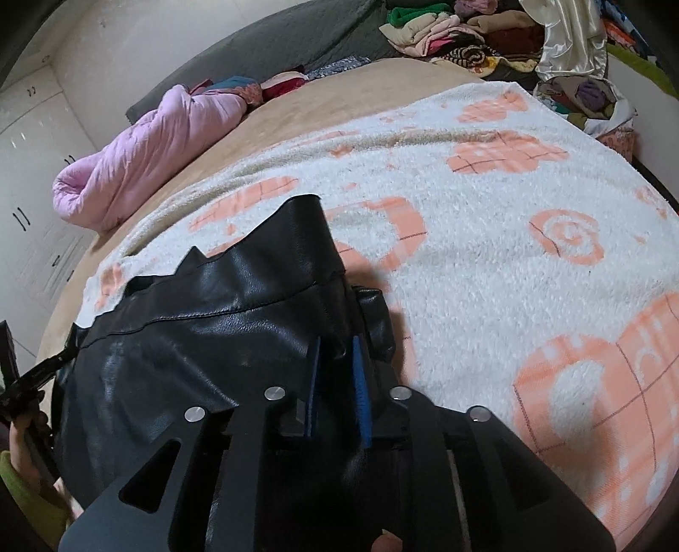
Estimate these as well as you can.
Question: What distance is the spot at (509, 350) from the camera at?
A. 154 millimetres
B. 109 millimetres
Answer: B

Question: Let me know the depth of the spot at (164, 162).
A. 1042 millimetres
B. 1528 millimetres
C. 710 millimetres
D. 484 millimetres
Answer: C

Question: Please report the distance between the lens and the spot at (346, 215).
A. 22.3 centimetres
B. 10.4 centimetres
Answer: A

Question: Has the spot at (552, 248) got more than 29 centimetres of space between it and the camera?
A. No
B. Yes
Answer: A

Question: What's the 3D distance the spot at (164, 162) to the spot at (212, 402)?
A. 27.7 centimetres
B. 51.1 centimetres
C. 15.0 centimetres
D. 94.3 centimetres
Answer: D

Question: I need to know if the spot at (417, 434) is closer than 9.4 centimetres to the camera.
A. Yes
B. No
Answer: A

